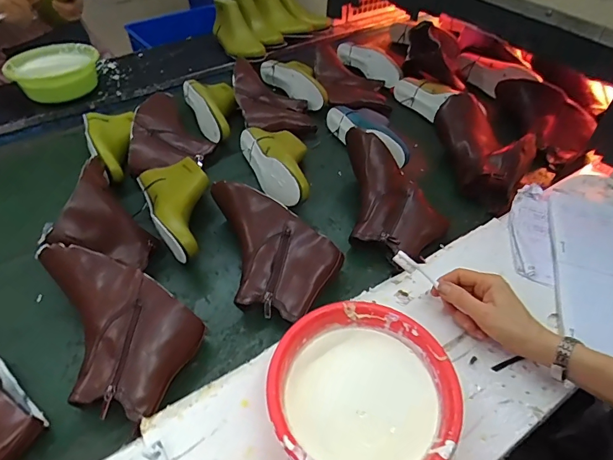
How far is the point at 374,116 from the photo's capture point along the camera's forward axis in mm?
892

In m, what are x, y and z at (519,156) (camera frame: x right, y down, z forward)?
(0.377, -0.131, 0.734)

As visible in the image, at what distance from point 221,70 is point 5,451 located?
89.9 cm

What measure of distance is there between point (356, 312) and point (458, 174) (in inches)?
16.96

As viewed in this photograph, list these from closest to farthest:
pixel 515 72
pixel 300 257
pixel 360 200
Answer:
pixel 300 257 → pixel 360 200 → pixel 515 72

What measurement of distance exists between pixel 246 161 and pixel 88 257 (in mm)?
365

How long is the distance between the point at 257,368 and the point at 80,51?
0.888 meters

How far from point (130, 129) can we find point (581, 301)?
2.659 ft

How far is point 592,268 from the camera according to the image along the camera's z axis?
616 mm

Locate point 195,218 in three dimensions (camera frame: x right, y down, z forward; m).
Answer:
(-0.201, -0.020, 0.748)

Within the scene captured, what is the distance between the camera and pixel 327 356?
1.553 feet

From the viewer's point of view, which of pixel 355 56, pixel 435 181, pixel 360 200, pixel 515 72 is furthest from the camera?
pixel 355 56

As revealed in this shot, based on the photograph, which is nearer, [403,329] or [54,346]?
[403,329]

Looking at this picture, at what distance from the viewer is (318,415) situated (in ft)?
1.409

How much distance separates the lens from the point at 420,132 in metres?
0.907

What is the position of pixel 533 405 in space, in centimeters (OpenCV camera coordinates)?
(26.3, 20.4, 48.3)

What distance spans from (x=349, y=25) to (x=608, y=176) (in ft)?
2.823

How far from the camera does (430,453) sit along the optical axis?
1.295 feet

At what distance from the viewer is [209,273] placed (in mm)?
648

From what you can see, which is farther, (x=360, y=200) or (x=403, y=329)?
(x=360, y=200)

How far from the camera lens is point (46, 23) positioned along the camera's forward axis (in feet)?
3.401

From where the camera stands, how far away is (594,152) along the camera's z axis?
30.81 inches

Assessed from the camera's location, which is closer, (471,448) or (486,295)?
(471,448)
